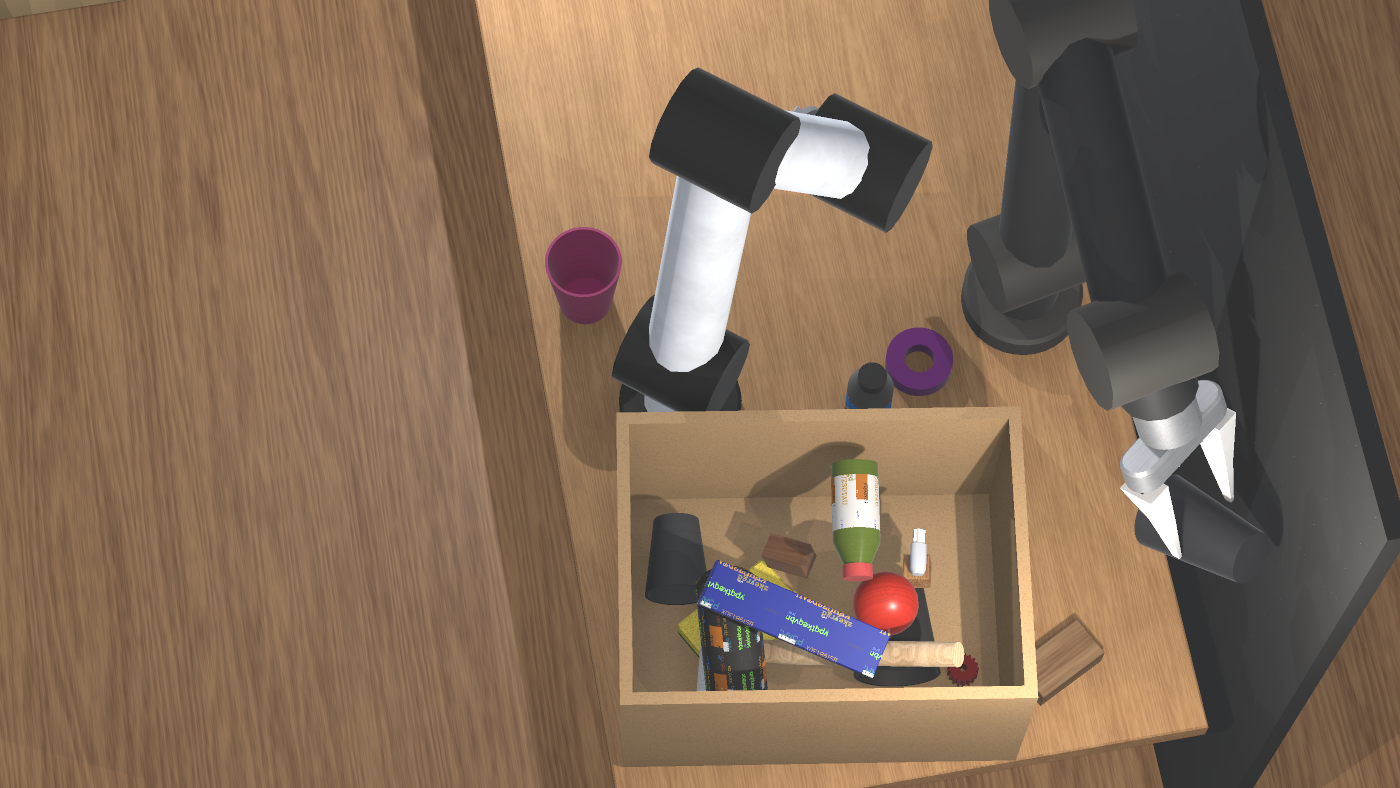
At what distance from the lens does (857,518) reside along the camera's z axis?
3.310 metres

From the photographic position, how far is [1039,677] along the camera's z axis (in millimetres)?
3403

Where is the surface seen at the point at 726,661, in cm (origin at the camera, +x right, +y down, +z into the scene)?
(2.6, 26.4, 330.5)

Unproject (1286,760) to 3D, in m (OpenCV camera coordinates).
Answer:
(0.713, 0.446, 4.069)

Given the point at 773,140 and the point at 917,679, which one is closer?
the point at 773,140

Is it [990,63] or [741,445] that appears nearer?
[741,445]

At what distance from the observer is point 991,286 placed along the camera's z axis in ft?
11.382

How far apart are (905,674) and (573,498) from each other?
1.293 ft

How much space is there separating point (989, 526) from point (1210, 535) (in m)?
0.345

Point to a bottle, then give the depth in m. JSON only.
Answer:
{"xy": [869, 388], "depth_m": 3.441}

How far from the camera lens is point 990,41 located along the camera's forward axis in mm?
3709

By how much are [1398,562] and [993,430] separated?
102.6 centimetres

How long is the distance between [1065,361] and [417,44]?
1223mm

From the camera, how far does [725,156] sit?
3.047 meters

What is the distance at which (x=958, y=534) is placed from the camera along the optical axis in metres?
3.489

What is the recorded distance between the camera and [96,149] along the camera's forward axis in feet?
14.300

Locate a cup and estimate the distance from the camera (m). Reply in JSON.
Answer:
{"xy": [583, 273], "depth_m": 3.586}

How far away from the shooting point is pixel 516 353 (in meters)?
4.258
